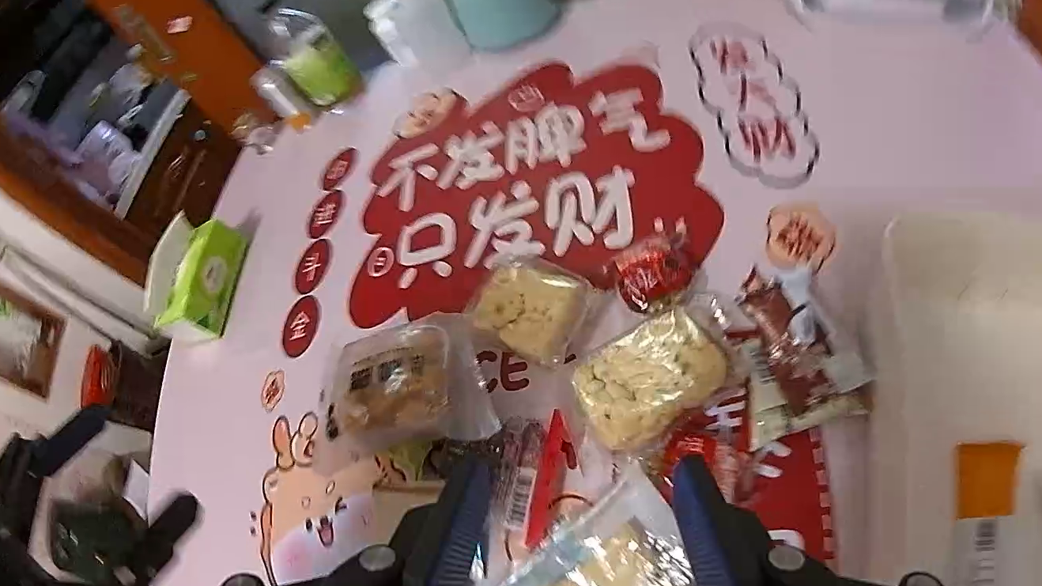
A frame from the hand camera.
After rotating the image 180 degrees, is the brown sachet near (795, 364) on the left or right of the darker biscuit pack?
left
A vertical partition drawn in the image halfway between the brown sachet near (795, 364) and the darker biscuit pack splits the picture in two. Which part holds the darker biscuit pack: left or right?
left
